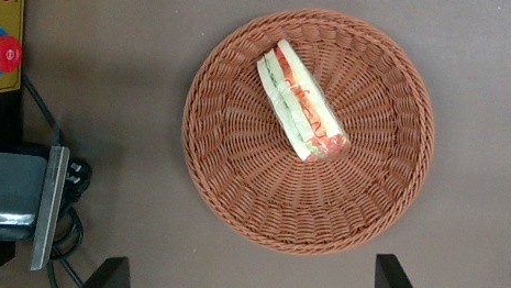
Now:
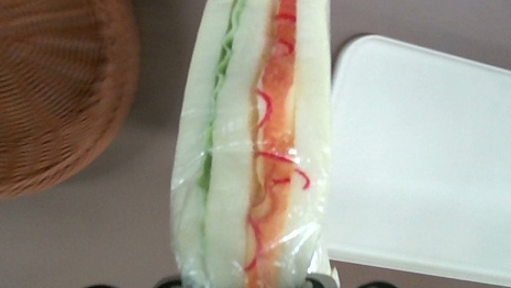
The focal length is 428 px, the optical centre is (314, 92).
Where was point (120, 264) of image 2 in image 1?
out of view
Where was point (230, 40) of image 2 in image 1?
out of view
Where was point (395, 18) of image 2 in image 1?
out of view
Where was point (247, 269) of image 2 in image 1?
out of view
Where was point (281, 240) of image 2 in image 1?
out of view
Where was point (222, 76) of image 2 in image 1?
out of view
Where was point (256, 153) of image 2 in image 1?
out of view
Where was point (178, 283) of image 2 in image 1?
on the gripper
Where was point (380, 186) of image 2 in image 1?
out of view
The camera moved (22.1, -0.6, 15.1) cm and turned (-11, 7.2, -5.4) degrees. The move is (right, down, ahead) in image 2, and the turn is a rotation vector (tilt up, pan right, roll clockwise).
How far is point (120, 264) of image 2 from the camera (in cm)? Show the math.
Same point in image 1: out of view, so can't triangulate
Estimated depth ≈ 48.8 cm
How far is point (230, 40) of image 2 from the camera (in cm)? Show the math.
Same point in image 1: out of view, so can't triangulate
Estimated depth ≈ 14.3 cm
